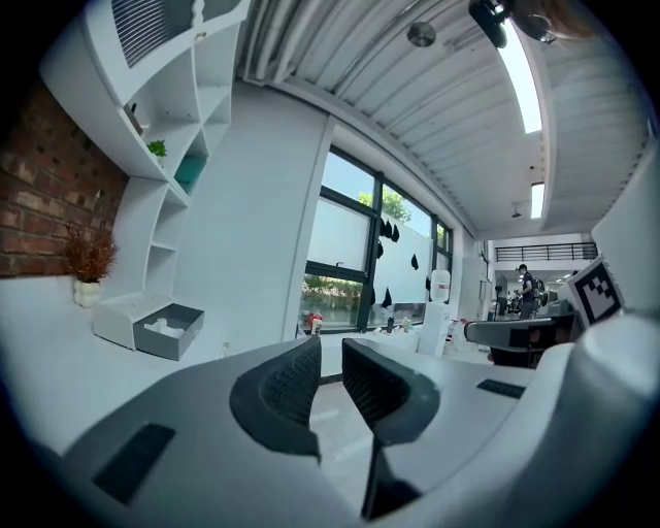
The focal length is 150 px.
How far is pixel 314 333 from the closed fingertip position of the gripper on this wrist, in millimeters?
1449

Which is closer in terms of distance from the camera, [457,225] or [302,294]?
[302,294]

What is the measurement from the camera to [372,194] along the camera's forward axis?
202.2 centimetres

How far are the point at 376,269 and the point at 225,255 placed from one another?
169.8 cm

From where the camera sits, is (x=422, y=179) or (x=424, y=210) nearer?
(x=422, y=179)

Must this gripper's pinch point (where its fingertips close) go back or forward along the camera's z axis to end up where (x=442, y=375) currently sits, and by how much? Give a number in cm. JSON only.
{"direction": "back", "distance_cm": 7.0}

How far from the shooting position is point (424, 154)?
6.090ft

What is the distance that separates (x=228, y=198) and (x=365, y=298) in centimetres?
171.1

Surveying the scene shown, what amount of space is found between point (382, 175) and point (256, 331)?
2408 millimetres

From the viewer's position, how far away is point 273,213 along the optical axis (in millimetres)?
1044

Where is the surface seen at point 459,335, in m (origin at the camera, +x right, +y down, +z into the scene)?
(2.370, 1.389, 2.263)

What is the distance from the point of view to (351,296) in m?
1.811

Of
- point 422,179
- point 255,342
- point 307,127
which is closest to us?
point 255,342

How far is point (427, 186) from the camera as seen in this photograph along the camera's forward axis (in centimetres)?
226.1

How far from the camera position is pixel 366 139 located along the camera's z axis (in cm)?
158.5

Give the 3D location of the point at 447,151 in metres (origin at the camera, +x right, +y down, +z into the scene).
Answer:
(1.662, -1.599, 1.666)

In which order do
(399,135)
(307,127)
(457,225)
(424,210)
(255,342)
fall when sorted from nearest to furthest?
(255,342) → (307,127) → (399,135) → (424,210) → (457,225)

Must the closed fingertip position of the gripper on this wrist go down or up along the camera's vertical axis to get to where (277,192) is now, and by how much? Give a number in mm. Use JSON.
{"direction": "up", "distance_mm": 561}

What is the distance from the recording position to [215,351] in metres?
0.395

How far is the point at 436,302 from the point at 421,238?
119.6cm

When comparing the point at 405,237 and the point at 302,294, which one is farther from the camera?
the point at 405,237

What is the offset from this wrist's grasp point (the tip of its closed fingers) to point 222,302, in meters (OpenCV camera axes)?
(-0.700, 0.208, 0.738)

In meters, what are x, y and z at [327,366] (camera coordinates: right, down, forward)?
(-0.042, 0.944, 1.239)

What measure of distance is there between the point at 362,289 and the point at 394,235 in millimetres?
959

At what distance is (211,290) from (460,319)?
4349 mm

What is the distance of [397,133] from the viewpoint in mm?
1631

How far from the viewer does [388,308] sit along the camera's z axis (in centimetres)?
211.2
